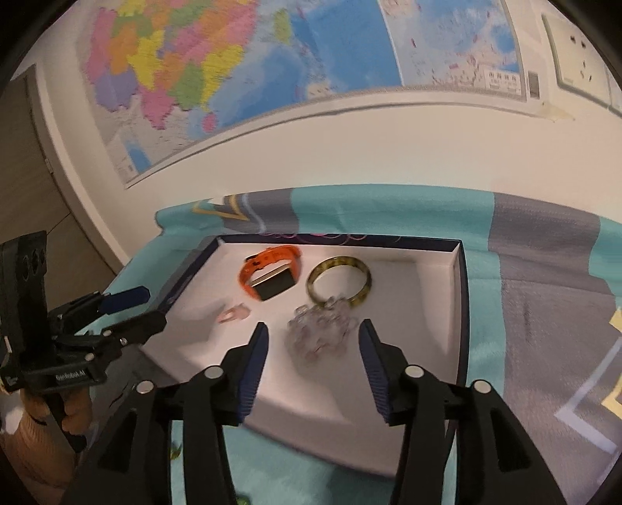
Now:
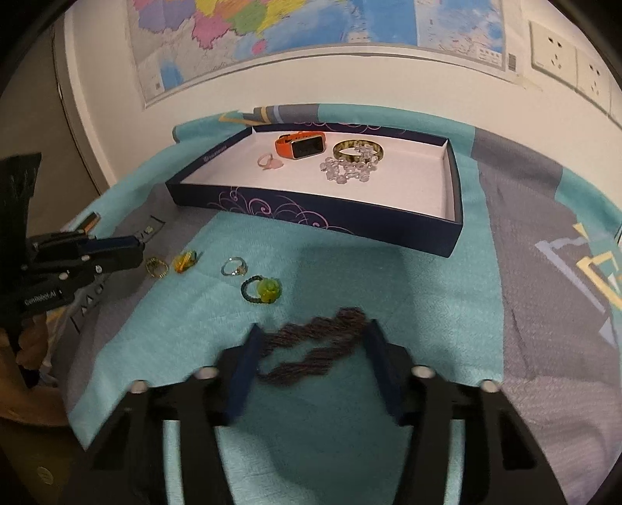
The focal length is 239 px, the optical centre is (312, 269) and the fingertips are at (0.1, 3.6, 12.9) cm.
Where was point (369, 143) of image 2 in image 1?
[354, 261]
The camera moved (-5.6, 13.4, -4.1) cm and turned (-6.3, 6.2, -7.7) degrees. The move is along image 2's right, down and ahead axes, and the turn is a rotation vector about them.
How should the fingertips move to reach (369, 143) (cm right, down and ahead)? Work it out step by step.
In image 1: (354, 261)
Lens distortion: too large to triangulate
Depth ~ 27.2 cm
Right of the camera ~ 7.4 cm
Down from the camera ~ -16.3 cm
Offset = (right, down, depth) - fingertips = (7.4, -16.3, 27.2) - (0.1, 3.6, 12.9) = (7.3, -19.9, 14.3) cm
Would the fingertips close on that exact spot? no
